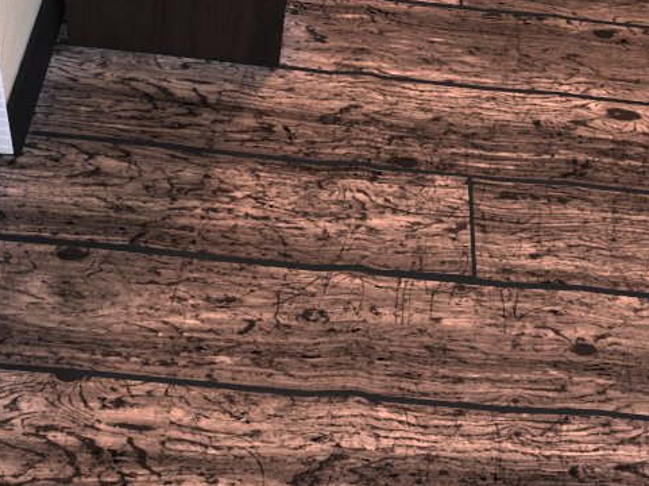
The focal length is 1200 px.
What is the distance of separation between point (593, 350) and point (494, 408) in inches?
6.7

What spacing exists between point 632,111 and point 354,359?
681 millimetres

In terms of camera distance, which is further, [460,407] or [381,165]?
[381,165]

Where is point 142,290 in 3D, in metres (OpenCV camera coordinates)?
(-0.23, 0.06, 1.54)

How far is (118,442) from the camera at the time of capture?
140cm

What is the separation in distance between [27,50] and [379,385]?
0.68 meters

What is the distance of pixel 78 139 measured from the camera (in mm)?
1708

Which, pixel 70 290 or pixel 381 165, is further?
pixel 381 165

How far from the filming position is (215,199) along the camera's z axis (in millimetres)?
1657

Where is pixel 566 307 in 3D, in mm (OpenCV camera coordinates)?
(324, 86, 1591)

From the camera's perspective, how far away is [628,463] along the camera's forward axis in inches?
56.8

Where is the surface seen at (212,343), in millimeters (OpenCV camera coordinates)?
(-139, 125, 1497)

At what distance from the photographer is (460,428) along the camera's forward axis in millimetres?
1452

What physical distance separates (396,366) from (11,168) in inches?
23.7

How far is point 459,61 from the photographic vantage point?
1913mm

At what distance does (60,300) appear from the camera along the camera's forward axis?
152 centimetres

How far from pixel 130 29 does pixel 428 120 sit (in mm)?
471

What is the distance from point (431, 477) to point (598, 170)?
1.97 ft

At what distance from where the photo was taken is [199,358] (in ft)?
4.86

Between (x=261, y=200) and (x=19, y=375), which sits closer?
(x=19, y=375)

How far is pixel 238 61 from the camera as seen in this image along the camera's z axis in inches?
73.2
